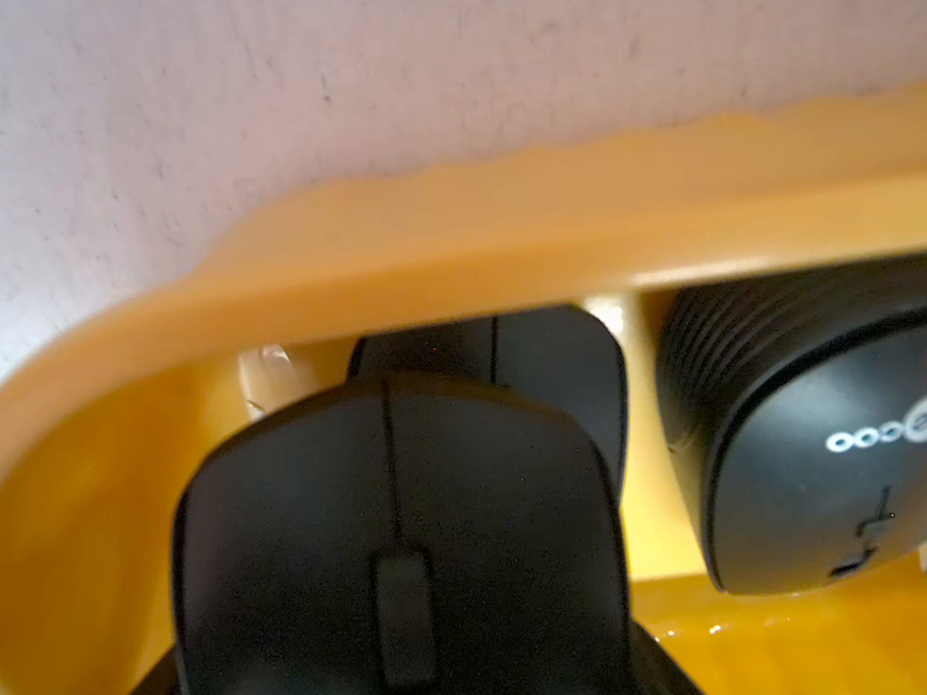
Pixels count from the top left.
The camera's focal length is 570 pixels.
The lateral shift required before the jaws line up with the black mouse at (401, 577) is 0.1 centimeters to the left.
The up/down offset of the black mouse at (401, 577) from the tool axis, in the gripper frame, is 3.3 centimeters up.
